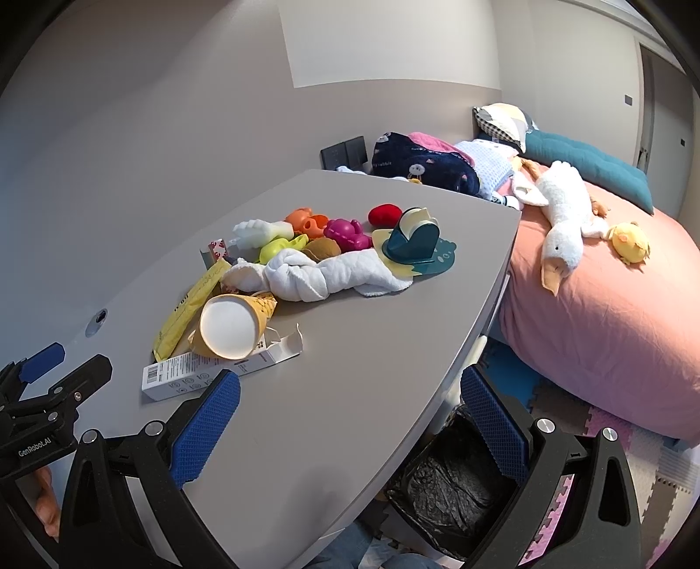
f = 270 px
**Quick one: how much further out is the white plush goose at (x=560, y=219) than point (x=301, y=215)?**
about 0.315 m

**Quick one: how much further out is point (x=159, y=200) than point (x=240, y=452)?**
about 0.203 m

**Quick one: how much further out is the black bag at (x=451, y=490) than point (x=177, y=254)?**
about 0.209 m

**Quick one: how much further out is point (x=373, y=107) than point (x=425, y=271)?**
about 0.405 m

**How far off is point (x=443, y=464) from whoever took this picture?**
about 0.689 m

